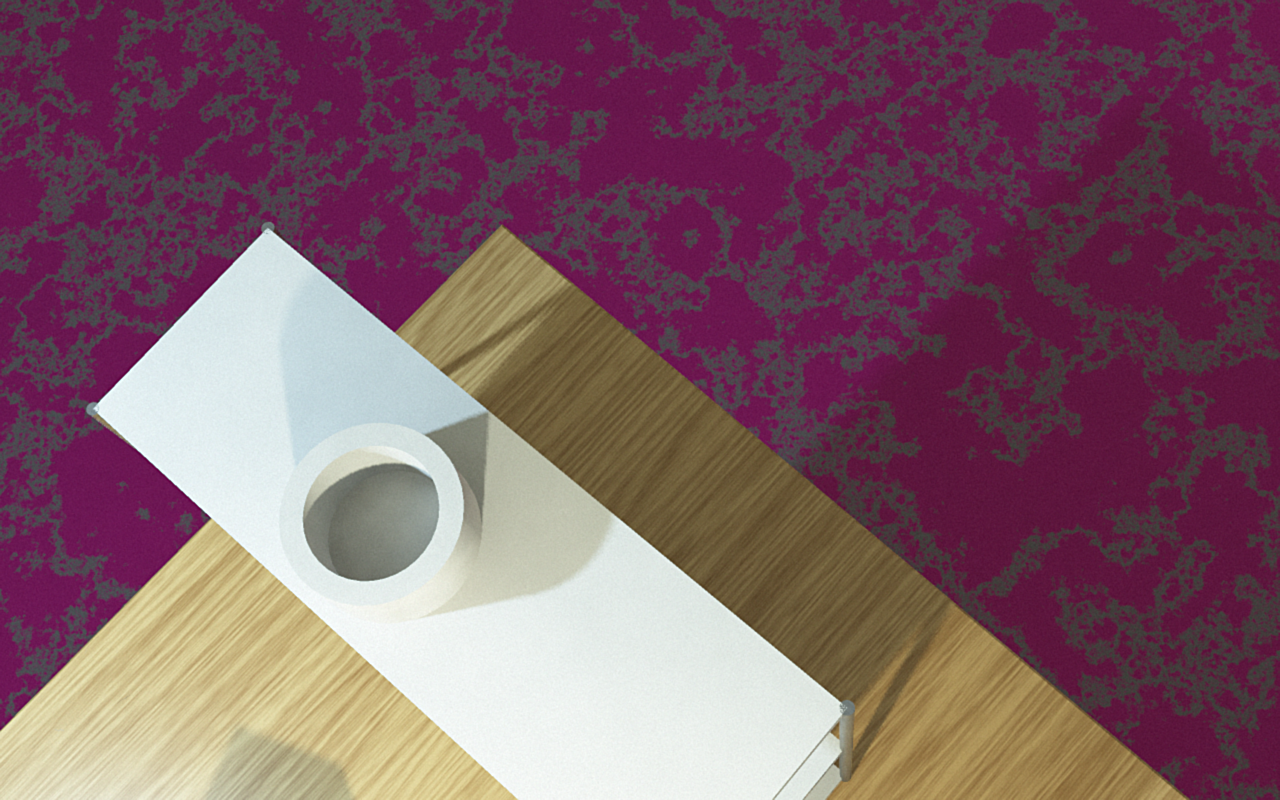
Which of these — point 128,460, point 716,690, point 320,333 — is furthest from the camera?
point 128,460

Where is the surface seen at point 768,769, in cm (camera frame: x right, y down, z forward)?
(6.8, 19.6, 87.6)

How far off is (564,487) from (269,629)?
433mm

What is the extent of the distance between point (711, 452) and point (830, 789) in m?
0.270

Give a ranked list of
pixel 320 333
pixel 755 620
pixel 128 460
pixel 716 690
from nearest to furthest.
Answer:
pixel 716 690, pixel 320 333, pixel 755 620, pixel 128 460

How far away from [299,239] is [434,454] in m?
1.610

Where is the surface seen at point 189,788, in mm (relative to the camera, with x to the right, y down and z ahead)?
(-338, 291, 1242)

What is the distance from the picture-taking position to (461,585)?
927mm

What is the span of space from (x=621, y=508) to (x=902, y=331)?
1097 millimetres

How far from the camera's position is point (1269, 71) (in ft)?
7.723

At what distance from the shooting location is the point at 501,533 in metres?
0.936

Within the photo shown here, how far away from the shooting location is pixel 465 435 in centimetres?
95.7

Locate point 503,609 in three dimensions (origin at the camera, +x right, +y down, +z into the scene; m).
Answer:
(-0.076, 0.117, 0.921)

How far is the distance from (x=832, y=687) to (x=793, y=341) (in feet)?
3.714

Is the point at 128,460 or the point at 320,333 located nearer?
the point at 320,333

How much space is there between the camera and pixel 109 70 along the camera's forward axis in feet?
8.459

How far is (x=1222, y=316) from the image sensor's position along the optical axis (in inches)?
88.37

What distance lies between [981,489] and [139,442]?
1440mm

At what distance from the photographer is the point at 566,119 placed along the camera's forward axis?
2.458 m

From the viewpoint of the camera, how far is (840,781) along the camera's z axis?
1184 mm

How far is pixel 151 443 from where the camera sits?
978 mm

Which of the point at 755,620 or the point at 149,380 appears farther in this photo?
the point at 755,620

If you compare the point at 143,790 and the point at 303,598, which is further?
the point at 143,790
